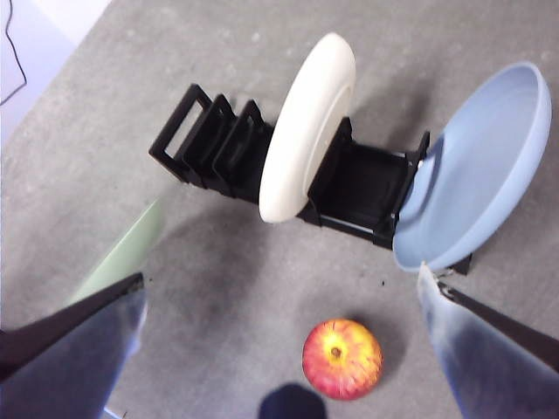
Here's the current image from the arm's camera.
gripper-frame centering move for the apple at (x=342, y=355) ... right 5.0 cm, down 17.4 cm
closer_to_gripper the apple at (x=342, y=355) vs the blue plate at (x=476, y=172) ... apple
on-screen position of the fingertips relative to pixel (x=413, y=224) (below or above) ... below
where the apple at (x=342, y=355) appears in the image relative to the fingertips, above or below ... below
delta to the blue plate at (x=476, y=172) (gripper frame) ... right 17.3 cm, down 2.7 cm, forward 23.1 cm
